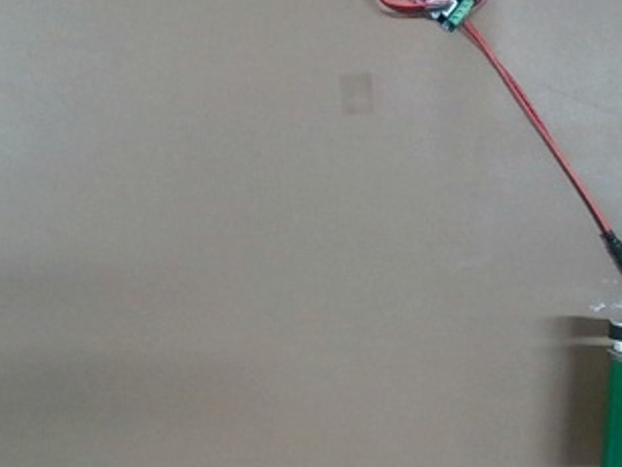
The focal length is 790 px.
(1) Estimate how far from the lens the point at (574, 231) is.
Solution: The range from the camera to the point at (574, 231) is 58.9 centimetres.
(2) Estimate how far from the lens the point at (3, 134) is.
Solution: The range from the camera to the point at (3, 134) is 58.9 centimetres.
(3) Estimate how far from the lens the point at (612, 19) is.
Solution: The range from the camera to the point at (612, 19) is 57.5 centimetres.
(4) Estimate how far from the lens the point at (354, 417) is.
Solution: The range from the camera to the point at (354, 417) is 60.4 centimetres.
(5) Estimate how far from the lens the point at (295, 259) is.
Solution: The range from the camera to the point at (295, 259) is 59.4 centimetres.
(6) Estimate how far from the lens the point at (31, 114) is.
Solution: The range from the camera to the point at (31, 114) is 58.7 centimetres.
